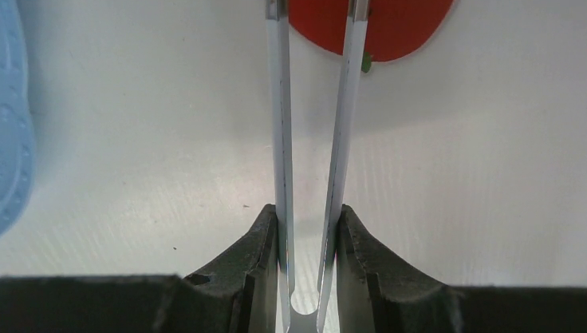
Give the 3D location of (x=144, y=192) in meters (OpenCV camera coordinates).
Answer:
(-0.081, 0.014, 0.192)

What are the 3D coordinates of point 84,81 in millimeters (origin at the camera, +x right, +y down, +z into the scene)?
(-98, -40, 168)

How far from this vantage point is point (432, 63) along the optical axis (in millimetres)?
163

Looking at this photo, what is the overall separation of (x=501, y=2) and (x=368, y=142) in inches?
3.46

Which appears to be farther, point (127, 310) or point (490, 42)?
point (490, 42)

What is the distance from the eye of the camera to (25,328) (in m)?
0.032

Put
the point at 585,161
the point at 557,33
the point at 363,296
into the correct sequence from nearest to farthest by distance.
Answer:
the point at 363,296
the point at 557,33
the point at 585,161

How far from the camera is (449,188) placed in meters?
0.191

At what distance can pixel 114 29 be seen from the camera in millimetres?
158

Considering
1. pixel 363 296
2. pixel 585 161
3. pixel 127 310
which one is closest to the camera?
pixel 127 310

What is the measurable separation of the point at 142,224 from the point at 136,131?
56 mm

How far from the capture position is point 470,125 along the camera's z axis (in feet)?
0.577

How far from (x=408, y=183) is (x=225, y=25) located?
4.88 inches

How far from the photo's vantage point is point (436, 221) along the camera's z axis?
7.89 inches

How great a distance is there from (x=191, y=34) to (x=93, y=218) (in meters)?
0.118

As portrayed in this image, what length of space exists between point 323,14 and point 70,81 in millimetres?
122

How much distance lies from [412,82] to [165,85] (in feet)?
0.393

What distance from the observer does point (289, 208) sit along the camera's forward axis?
0.632 feet

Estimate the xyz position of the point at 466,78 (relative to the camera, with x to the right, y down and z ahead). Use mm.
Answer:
(86, -44, 166)

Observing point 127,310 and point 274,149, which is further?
point 274,149

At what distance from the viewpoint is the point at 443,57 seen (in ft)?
0.530

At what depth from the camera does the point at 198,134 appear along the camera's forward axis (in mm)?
178
